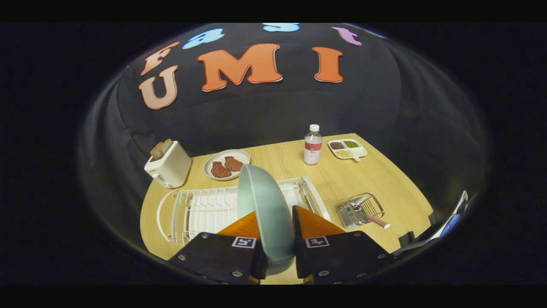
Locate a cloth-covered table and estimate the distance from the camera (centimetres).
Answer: I can't spot any cloth-covered table.
